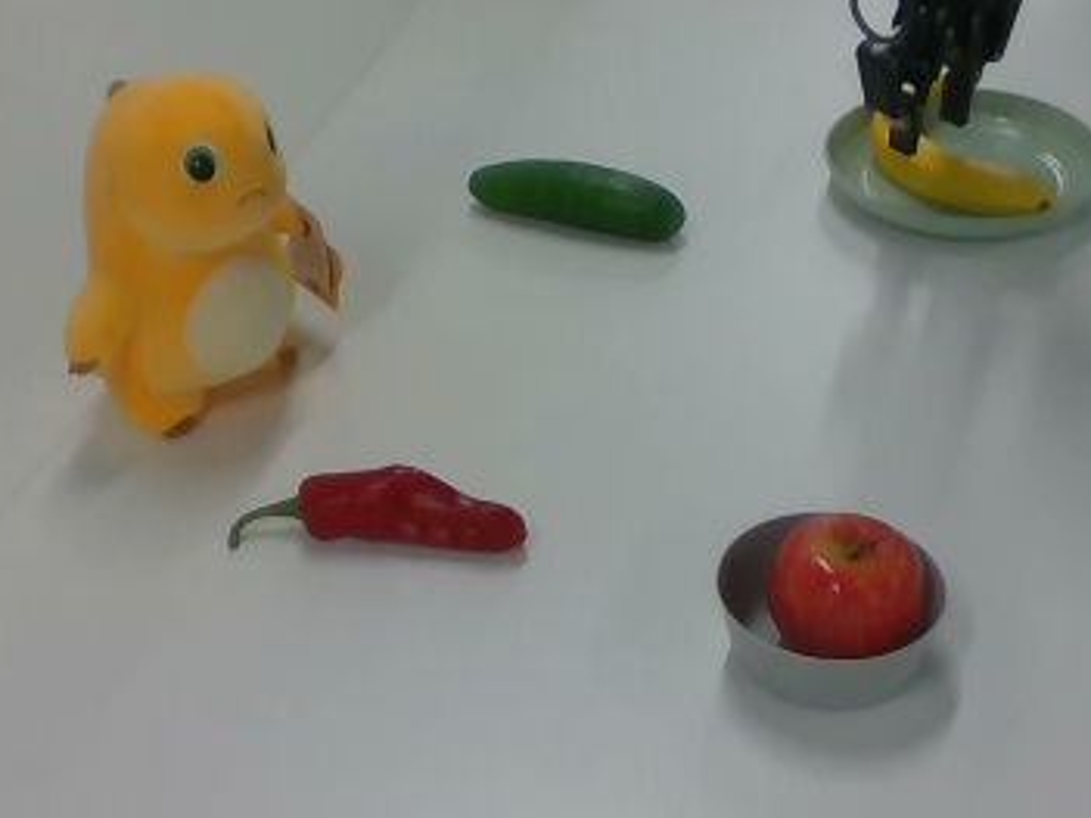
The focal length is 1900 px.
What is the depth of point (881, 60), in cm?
126.3
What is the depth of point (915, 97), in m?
1.30
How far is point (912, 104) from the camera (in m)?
1.30
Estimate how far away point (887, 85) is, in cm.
127.8
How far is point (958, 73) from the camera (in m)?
1.34
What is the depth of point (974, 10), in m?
1.28
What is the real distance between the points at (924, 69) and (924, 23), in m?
0.04
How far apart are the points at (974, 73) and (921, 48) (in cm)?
7.3
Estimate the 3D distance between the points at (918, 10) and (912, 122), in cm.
9.4
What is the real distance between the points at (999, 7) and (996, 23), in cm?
1.1
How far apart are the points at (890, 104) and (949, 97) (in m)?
0.09
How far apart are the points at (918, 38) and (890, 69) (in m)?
0.03
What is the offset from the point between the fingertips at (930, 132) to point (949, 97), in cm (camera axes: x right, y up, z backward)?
1.4, 2.5, -0.1
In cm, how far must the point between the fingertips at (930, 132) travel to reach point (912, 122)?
4.0
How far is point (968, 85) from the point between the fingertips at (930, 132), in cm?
4.2
